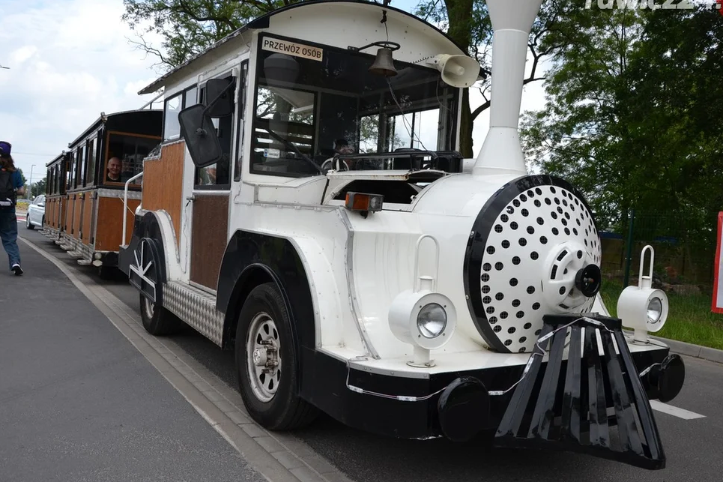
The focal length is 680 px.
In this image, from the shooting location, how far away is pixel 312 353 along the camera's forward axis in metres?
3.44

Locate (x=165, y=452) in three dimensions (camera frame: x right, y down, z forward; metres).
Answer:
(-1.11, 1.20, 3.88)

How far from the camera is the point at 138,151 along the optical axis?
1206 cm

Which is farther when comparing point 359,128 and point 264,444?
point 359,128

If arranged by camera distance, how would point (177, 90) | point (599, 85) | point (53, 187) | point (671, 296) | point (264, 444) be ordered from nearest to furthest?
point (264, 444)
point (177, 90)
point (671, 296)
point (599, 85)
point (53, 187)

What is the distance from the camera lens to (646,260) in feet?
38.5

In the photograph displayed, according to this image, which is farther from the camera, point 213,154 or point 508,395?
point 213,154

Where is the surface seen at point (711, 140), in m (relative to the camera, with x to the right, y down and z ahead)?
(6.51, -1.87, 12.74)

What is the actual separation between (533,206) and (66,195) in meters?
15.0

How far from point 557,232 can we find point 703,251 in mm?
9402

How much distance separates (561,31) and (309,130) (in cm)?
1178

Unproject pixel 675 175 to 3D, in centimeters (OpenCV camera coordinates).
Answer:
(660, -137, 1439)

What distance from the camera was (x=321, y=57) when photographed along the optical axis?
4.87 m

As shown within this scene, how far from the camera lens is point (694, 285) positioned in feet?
36.9

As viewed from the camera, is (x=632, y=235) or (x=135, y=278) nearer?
(x=135, y=278)

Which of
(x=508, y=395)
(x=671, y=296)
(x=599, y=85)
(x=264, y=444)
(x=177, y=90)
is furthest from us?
(x=599, y=85)

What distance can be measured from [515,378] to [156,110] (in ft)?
34.1

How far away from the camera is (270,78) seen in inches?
189

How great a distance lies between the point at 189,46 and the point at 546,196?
2153cm

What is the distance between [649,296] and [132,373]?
3956 millimetres

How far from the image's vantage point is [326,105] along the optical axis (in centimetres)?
497

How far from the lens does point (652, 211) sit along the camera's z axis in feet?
46.2

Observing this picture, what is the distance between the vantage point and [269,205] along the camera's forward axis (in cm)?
446
